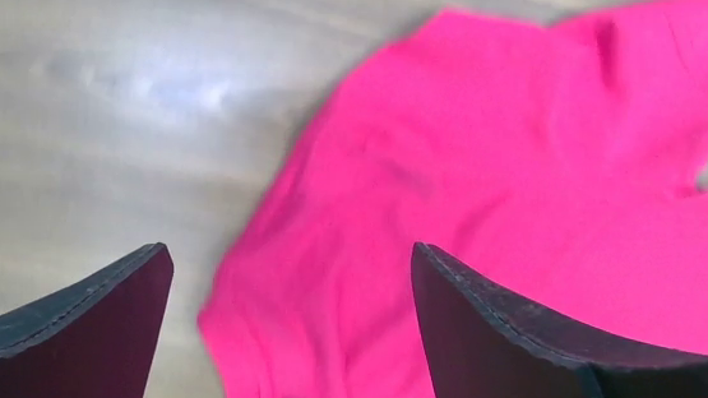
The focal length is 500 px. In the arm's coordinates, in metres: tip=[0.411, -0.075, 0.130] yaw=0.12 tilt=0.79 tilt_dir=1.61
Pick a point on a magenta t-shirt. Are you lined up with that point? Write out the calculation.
Magenta t-shirt: at (540, 152)
Where the gripper would land if lowered vertically: (281, 209)
Offset right in the picture ≈ 0.138 m
Offset up in the picture ≈ 0.028 m
Picture right, in the arm's axes = (cos(yaw), sin(yaw)) = (cos(0.12), sin(0.12)) = (0.993, 0.120)
Picture up, in the arm's axes = (-sin(yaw), cos(yaw)) = (-0.120, 0.993)
Move = offset right × picture right + offset up × picture up = 0.138 × (0.993, 0.120) + 0.028 × (-0.120, 0.993) = (0.134, 0.044) m
Goal = tip + move = (0.411, -0.075) + (0.134, 0.044) = (0.545, -0.031) m
Length of the move = √(0.134² + 0.044²) = 0.141 m
Lined up (within 0.02 m)? 0.141 ≥ 0.02, so no
